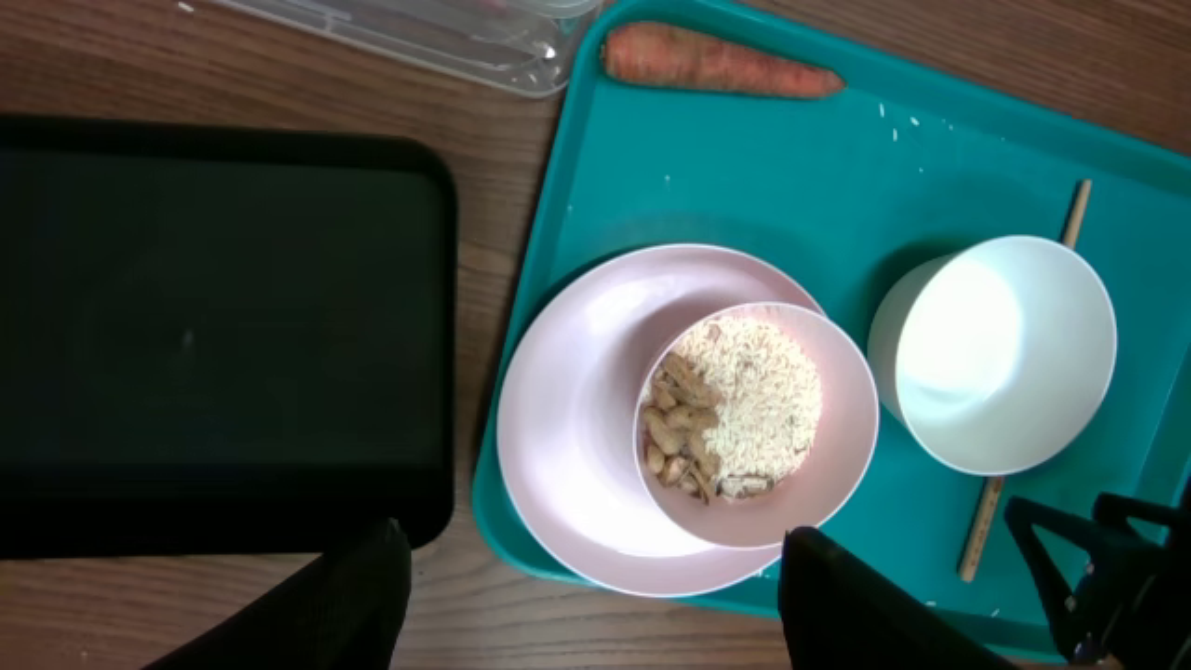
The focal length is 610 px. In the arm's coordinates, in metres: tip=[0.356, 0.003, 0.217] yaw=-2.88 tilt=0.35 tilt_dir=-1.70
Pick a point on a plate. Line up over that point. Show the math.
Plate: pixel (579, 428)
Going straight down, the gripper lands at: (537, 353)
Offset right in the picture ~ 0.022 m
Offset up in the picture ~ -0.041 m
Picture right, in the arm's axes = (cos(yaw), sin(yaw)) = (cos(-2.88), sin(-2.88)) = (-0.966, -0.259)
Picture up, in the arm's axes = (-sin(yaw), cos(yaw)) = (0.259, -0.966)
Move = offset right * picture right + offset up * picture up = 0.022 * (-0.966, -0.259) + (-0.041) * (0.259, -0.966) = (-0.032, 0.034) m
Goal = tip + move = (0.356, 0.003) + (-0.032, 0.034) = (0.324, 0.037) m
Length of the move = sqrt((-0.032)**2 + 0.034**2) = 0.047 m
Lined up before the move (within 0.02 m)? 0.047 >= 0.02, so no
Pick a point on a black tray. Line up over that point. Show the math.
Black tray: pixel (205, 335)
Going straight down, the gripper lands at: (537, 353)
Offset right in the picture ~ -0.159 m
Offset up in the picture ~ 0.008 m
Picture right, in the arm's axes = (cos(yaw), sin(yaw)) = (cos(-2.88), sin(-2.88)) = (-0.966, -0.259)
Picture up, in the arm's axes = (-sin(yaw), cos(yaw)) = (0.259, -0.966)
Move = offset right * picture right + offset up * picture up = -0.159 * (-0.966, -0.259) + 0.008 * (0.259, -0.966) = (0.156, 0.033) m
Goal = tip + move = (0.356, 0.003) + (0.156, 0.033) = (0.512, 0.036) m
Length of the move = sqrt(0.156**2 + 0.033**2) = 0.159 m
Lined up before the move (within 0.02 m)? 0.159 >= 0.02, so no
